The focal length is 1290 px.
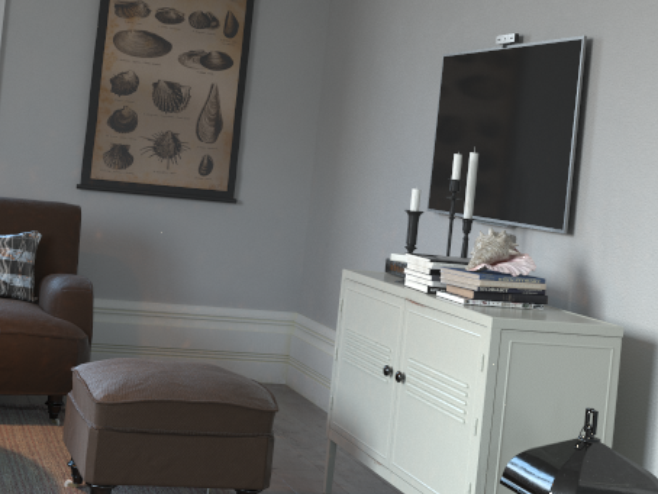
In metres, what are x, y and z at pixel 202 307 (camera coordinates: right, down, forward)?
(-0.62, 0.30, 6.34)

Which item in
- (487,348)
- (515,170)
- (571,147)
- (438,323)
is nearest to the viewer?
(487,348)

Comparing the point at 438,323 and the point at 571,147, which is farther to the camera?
the point at 571,147

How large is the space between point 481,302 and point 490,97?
3.73 ft

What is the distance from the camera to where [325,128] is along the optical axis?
6328 millimetres

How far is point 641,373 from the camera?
360 centimetres

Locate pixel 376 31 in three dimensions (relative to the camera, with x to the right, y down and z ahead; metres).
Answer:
(0.21, -0.97, 5.75)

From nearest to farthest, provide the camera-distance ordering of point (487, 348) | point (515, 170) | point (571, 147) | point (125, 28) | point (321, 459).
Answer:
point (487, 348) → point (571, 147) → point (515, 170) → point (321, 459) → point (125, 28)

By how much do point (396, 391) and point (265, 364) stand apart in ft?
8.59

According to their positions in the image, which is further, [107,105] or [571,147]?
[107,105]

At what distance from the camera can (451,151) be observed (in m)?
4.79

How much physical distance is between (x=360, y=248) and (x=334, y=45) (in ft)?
3.77

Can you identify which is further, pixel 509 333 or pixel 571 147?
pixel 571 147

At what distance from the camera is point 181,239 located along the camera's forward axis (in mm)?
6283

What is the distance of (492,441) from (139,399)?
983 mm

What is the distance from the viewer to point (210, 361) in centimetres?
634

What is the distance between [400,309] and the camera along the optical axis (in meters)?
3.88

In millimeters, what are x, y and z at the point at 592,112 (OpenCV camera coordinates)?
(798, -411, 3926)

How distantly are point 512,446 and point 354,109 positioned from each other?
2853mm

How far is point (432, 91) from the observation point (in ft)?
16.7

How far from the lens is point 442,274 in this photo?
3.71m

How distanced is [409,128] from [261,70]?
1292 millimetres

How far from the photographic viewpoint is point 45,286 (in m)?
5.23
